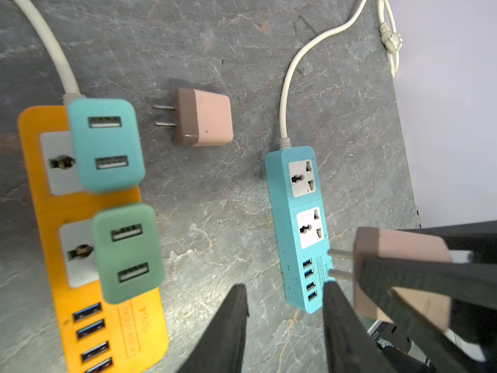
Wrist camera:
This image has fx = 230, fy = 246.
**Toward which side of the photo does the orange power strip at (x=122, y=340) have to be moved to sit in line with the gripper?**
right

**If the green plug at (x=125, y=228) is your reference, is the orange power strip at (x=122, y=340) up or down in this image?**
down

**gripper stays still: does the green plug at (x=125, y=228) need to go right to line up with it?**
yes

